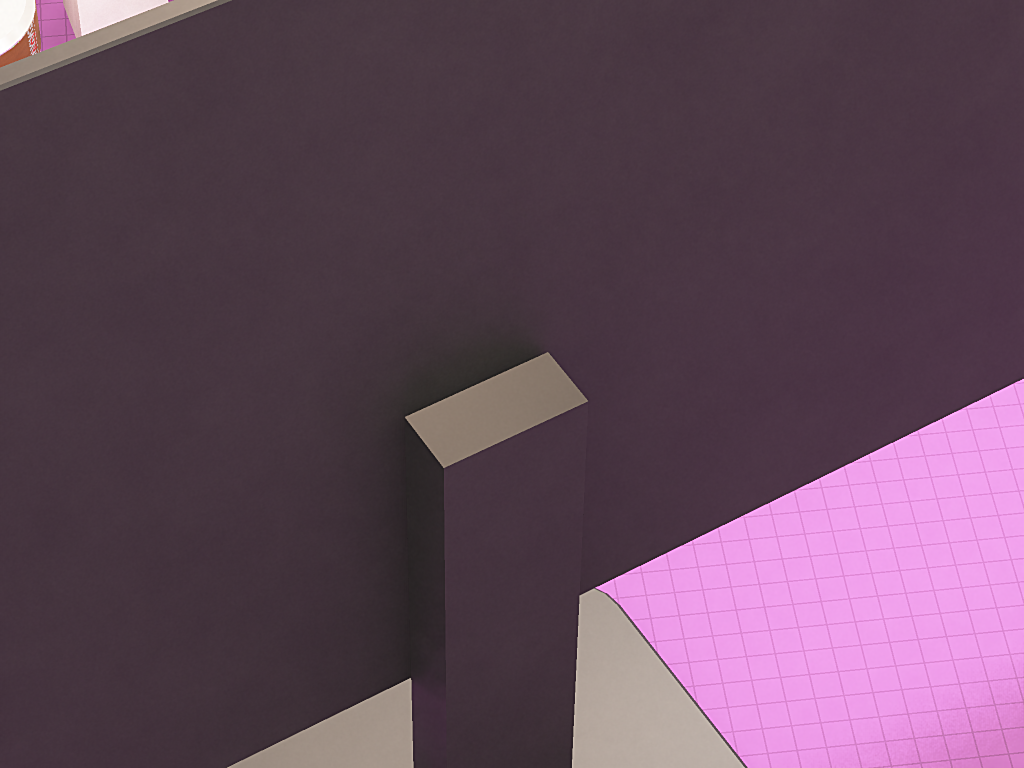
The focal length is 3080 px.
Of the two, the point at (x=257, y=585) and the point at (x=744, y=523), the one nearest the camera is the point at (x=257, y=585).
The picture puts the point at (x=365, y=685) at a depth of 43 inches.
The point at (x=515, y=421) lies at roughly 39 inches from the camera.
